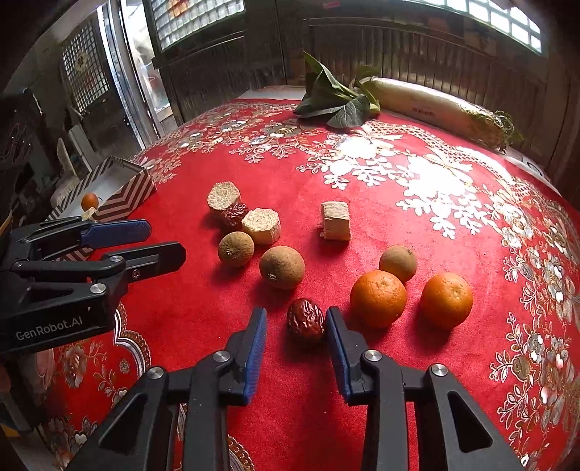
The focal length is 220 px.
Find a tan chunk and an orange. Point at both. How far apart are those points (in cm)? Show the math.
Tan chunk: at (260, 223), depth ≈ 15.9 cm
Orange: at (377, 295), depth ≈ 10.8 cm
Offset in the image plane ≈ 8.0 cm
Depth offset = 15.9 - 10.8 = 5.1 cm
Total distance = √(offset in the image plane² + depth offset²) = √(8.0² + 5.1²) = 9.5 cm
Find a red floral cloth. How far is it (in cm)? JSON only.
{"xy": [419, 187], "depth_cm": 18.9}
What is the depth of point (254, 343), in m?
0.090
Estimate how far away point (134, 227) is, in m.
0.142
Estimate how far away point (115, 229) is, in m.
0.127
